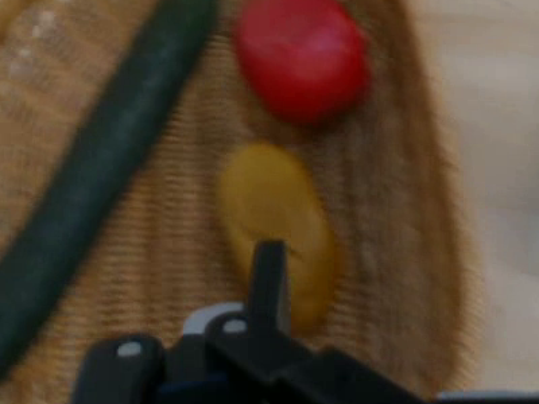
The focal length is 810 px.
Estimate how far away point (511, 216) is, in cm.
42.4
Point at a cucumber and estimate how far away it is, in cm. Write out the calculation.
Pixel: (14, 300)
Opposite edges: (37, 204), (93, 241)
Size in pixels = sqrt((93 - 37)^2 + (241 - 204)^2) = 67 px
True size: about 3.2 cm
Distance = focal length * true size / size in pixels = 810 * 3.2 / 67 = 38.7 cm
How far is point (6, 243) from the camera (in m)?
0.435
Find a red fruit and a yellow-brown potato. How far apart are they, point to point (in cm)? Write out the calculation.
Red fruit: pixel (299, 42), depth: about 40.7 cm
Yellow-brown potato: pixel (266, 190), depth: about 38.8 cm
Gap across the image: about 7.4 cm
Depth gap = 40.7 - 38.8 = 1.9 cm
Straight-line distance = sqrt(gap across the image^2 + depth gap^2) = sqrt(7.4^2 + 1.9^2) = 7.6 cm
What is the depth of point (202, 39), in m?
0.481
